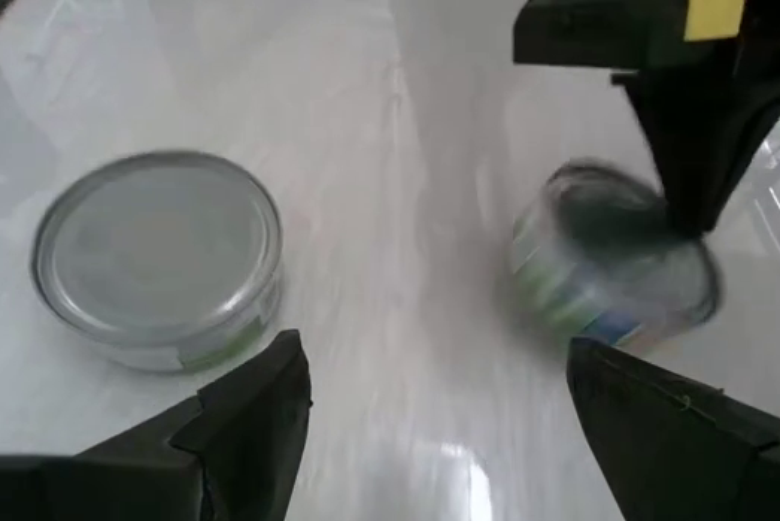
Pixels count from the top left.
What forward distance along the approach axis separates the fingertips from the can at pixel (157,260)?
6.9 cm ahead.
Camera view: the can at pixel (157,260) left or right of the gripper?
Easy: left.
